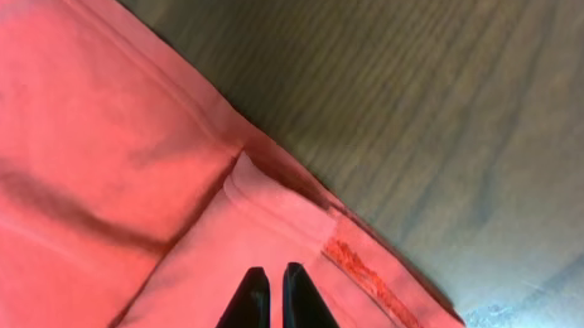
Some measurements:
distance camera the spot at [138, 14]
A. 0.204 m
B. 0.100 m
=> A. 0.204 m
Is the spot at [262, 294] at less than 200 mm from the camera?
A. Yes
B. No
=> A. Yes
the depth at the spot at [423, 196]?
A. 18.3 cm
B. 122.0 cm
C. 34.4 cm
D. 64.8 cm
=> A. 18.3 cm
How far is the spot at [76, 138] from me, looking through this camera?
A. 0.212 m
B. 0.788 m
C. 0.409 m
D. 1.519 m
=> A. 0.212 m
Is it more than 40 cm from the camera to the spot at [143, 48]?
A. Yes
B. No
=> B. No
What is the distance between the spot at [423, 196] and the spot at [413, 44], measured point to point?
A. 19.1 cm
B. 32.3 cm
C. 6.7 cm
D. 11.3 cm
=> C. 6.7 cm
